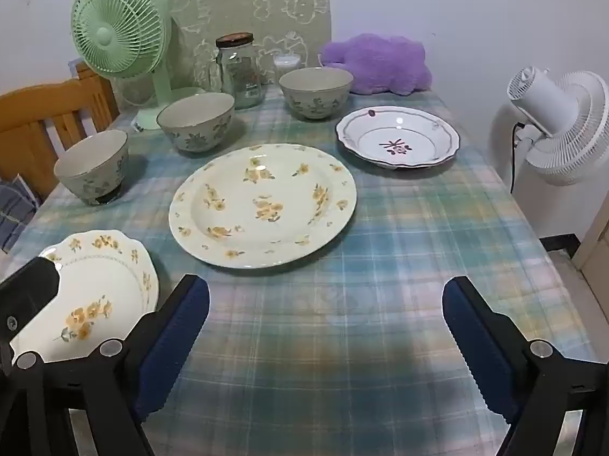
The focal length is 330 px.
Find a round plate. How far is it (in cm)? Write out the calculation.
Location: (260, 206)
Opposite edges: (172, 231), (353, 180)
Size in pixels = √((353 − 172)² + (231 − 180)²) = 188 px
Actual size ≈ 20.0 cm
Distance = focal length × actual size ÷ size in pixels = 330 × 20.0 ÷ 188 = 35.1 cm
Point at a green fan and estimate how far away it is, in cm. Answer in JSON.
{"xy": [119, 15], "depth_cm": 39.6}
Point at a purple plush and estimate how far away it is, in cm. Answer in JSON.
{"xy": [379, 64], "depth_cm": 60.6}
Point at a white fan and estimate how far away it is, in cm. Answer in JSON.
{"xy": [576, 114], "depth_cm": 54.3}
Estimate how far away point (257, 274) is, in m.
0.304
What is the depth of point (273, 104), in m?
0.622
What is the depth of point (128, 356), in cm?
6.2
